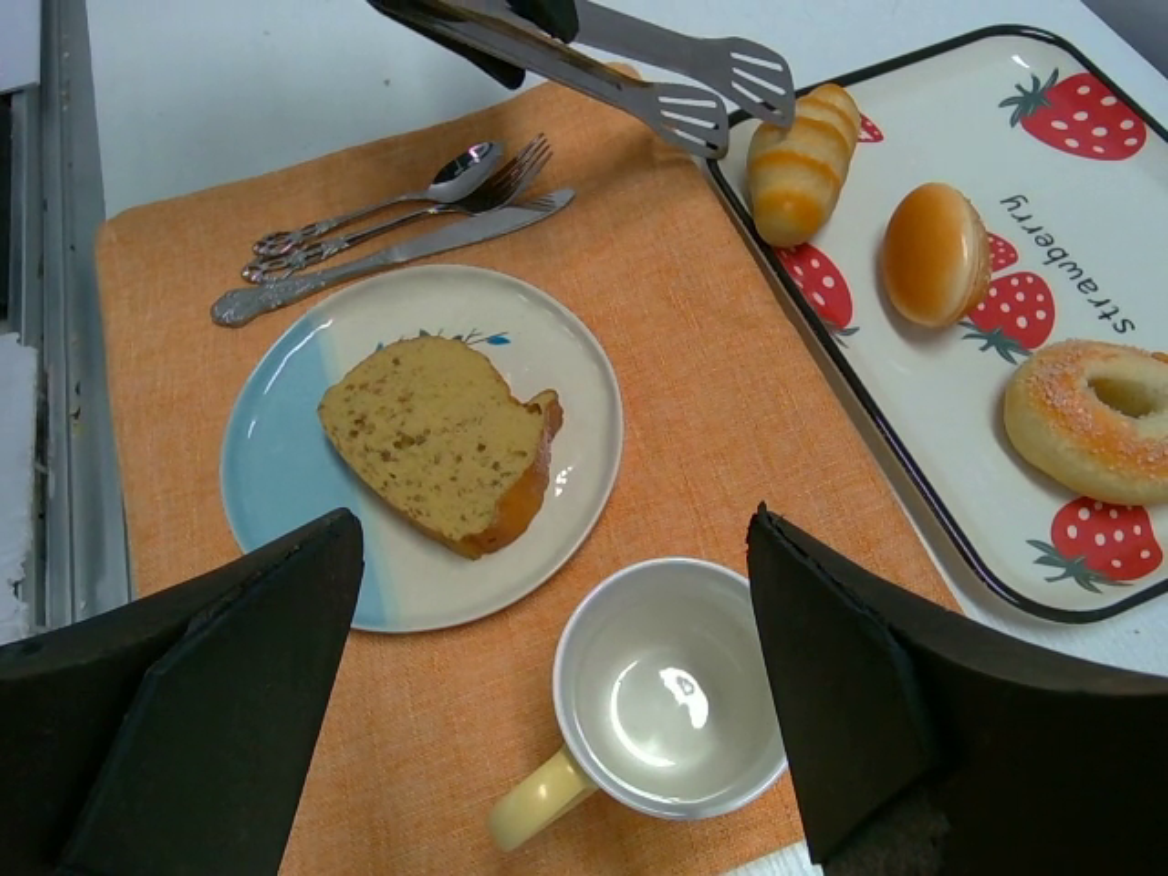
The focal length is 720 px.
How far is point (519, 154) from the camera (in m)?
0.45
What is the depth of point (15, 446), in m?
0.40
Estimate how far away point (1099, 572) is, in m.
0.34
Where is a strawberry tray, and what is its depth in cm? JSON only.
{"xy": [999, 114], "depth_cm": 46.8}
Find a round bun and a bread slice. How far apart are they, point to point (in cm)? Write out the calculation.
Round bun: pixel (935, 254), depth ≈ 37.3 cm
Bread slice: pixel (427, 424), depth ≈ 35.2 cm
Gap across the image ≈ 27.7 cm
Depth gap = 37.3 - 35.2 = 2.1 cm
Straight-line distance = sqrt(gap across the image^2 + depth gap^2) = sqrt(27.7^2 + 2.1^2) = 27.8 cm
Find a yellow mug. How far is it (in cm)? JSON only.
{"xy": [667, 719], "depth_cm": 30.8}
